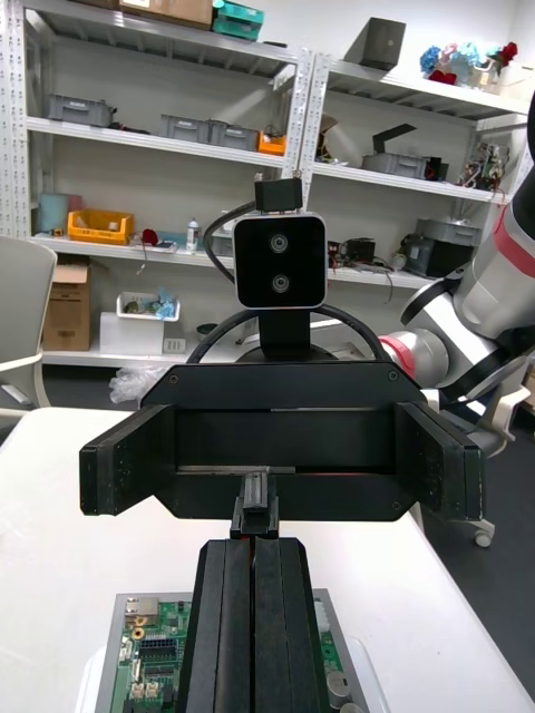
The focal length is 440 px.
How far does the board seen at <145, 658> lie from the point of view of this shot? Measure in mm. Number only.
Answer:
325
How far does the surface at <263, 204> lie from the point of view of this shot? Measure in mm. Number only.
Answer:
201
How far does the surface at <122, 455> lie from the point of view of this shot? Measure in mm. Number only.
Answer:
133
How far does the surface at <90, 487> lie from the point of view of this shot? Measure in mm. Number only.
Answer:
125
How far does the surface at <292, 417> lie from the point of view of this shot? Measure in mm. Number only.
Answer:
181
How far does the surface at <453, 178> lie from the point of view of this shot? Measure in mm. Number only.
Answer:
2884
